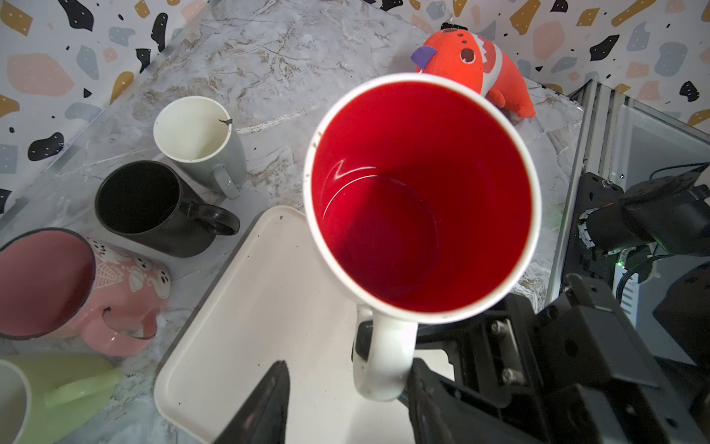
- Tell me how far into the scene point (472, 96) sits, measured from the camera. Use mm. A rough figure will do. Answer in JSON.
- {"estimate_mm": 85}
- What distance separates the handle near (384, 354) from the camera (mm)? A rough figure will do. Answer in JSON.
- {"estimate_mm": 89}
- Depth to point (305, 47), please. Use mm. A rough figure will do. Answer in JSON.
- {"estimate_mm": 456}
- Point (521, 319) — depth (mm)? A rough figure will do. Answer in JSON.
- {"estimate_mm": 122}
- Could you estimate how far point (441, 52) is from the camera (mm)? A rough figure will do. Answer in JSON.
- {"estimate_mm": 365}
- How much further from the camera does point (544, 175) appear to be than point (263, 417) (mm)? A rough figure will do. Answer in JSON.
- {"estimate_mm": 362}
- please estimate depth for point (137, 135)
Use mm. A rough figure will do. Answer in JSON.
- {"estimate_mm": 378}
